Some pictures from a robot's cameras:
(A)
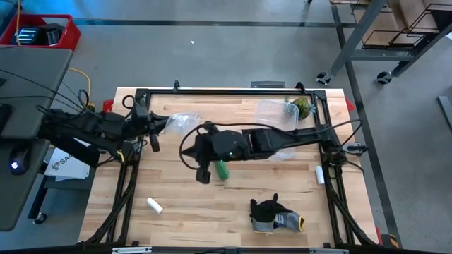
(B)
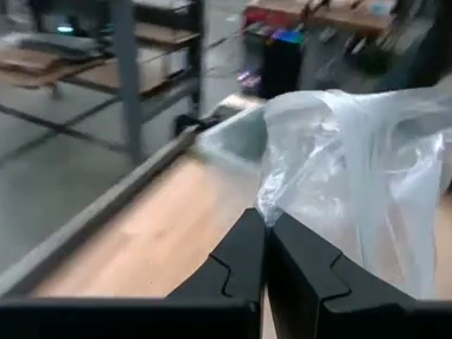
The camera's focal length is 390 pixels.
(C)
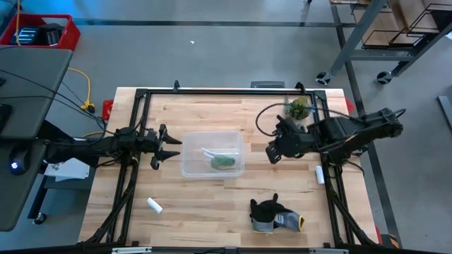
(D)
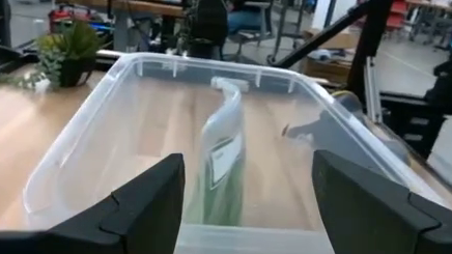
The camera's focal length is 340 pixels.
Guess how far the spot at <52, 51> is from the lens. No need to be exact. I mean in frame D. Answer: 2 feet
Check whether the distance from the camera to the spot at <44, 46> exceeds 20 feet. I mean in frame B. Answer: no
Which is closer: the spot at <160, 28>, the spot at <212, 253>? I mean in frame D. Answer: the spot at <212, 253>
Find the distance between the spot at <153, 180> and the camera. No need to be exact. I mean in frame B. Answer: 2 feet
